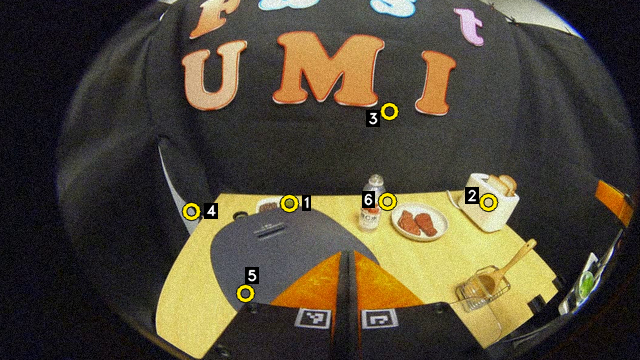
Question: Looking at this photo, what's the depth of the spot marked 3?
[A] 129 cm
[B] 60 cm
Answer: B

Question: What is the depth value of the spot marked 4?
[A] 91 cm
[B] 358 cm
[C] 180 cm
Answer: A

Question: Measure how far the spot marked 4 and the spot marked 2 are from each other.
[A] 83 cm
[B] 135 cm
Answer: B

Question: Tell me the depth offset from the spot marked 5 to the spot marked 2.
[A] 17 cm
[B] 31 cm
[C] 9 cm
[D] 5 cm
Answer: B

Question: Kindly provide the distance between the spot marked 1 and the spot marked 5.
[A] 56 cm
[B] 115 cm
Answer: A

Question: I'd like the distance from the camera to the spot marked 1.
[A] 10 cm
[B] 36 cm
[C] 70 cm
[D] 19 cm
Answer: C

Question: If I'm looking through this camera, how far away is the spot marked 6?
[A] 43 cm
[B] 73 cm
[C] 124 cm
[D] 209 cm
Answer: B

